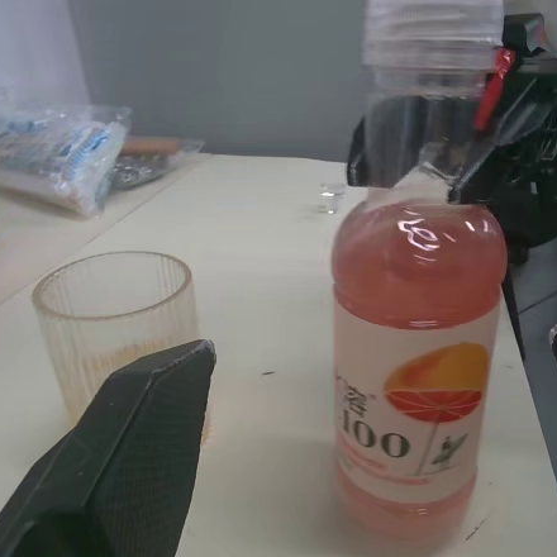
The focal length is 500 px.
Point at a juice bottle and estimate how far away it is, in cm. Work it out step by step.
Location: (418, 258)
Opposite edges: (333, 259), (501, 282)
Apparent size = √((501 − 333)² + (282 − 259)²) = 170 px
Real size ≈ 5.9 cm
Distance = focal length × real size / apparent size = 500 × 5.9 / 170 = 17.4 cm
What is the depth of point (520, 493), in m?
0.240
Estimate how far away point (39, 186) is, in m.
0.533
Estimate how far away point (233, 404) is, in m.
0.295
